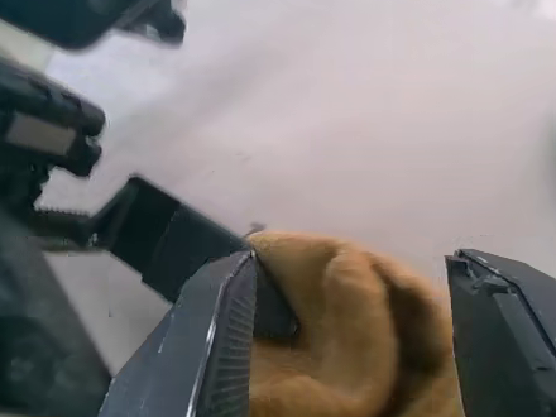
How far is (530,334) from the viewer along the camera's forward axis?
65 millimetres

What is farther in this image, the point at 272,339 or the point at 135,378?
the point at 272,339

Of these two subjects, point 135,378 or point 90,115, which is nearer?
point 135,378

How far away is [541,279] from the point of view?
7.5 cm

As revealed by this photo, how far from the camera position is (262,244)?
0.14m

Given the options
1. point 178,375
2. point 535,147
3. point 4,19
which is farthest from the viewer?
point 535,147

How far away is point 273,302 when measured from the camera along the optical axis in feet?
0.44

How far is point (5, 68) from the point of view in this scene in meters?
0.12

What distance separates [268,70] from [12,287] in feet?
0.62

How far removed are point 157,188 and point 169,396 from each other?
4.03 inches

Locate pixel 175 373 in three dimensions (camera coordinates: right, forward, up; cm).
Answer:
(-1.3, 6.4, -2.1)

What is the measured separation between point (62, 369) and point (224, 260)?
1.24 inches

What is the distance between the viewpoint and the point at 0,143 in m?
0.12

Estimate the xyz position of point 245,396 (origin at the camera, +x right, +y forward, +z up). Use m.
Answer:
(-0.005, 0.080, -0.030)

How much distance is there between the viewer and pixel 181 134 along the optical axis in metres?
0.23

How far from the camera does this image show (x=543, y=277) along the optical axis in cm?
7.5

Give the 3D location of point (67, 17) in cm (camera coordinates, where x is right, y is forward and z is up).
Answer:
(-5.4, 13.1, 4.9)

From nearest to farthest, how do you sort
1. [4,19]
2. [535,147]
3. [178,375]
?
[178,375]
[4,19]
[535,147]

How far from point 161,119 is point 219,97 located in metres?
0.03

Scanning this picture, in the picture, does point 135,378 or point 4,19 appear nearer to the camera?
point 135,378

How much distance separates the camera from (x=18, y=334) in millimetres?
79

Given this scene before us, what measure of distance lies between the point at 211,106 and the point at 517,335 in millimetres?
194

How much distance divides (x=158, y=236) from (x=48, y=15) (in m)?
0.07
